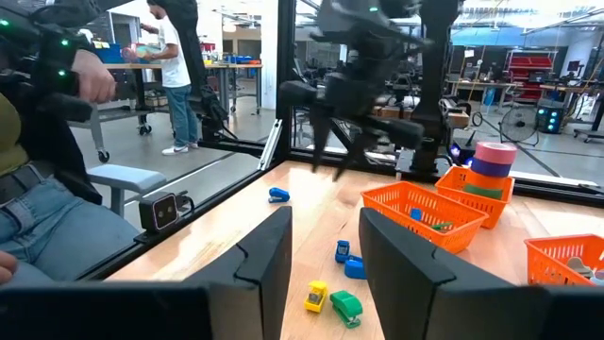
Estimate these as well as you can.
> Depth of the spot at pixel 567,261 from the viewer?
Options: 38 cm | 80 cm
38 cm
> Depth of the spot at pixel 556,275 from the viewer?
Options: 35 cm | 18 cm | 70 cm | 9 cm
35 cm
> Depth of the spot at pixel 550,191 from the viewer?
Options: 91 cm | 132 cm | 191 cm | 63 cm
63 cm
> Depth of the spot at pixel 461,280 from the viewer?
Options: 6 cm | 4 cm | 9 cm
6 cm
